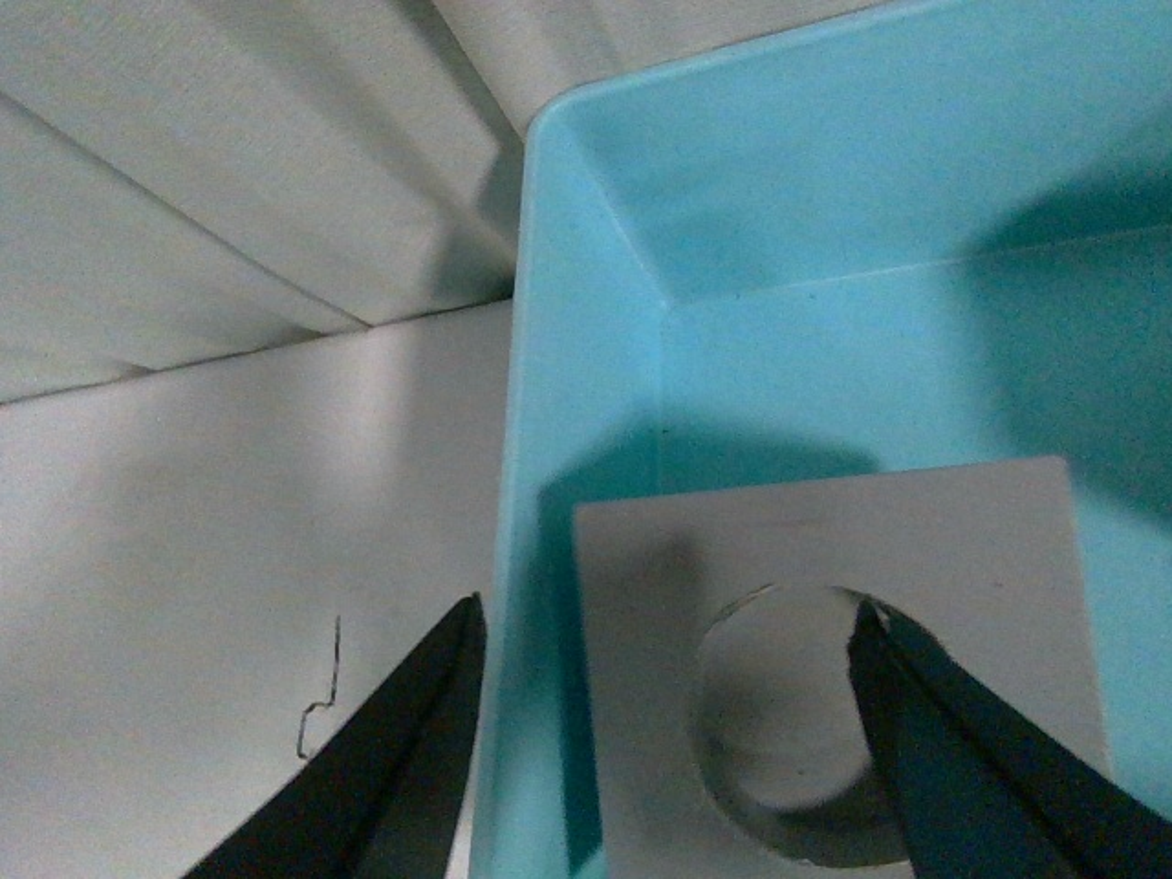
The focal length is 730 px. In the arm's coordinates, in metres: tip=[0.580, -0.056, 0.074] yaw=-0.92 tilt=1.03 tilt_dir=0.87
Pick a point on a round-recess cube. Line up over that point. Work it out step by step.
Round-recess cube: at (953, 570)
Spot straight below the gripper: (715, 672)
Gap right in the picture ≈ 0.047 m
Gap up in the picture ≈ 0.016 m
Picture right, in the arm's axes = (cos(yaw), sin(yaw)) = (cos(-0.92), sin(-0.92)) = (0.606, -0.796)
Picture up, in the arm's axes = (-sin(yaw), cos(yaw)) = (0.796, 0.606)
Move = gap right × picture right + gap up × picture up = 0.047 × (0.606, -0.796) + 0.016 × (0.796, 0.606) = (0.041, -0.028) m
New position = tip + move = (0.580, -0.056) + (0.041, -0.028) = (0.621, -0.084) m
Length of the move = √(0.041² + (-0.028)²) = 0.050 m
Lined up to begin with (within 0.02 m)? 0.050 ≥ 0.02, so no
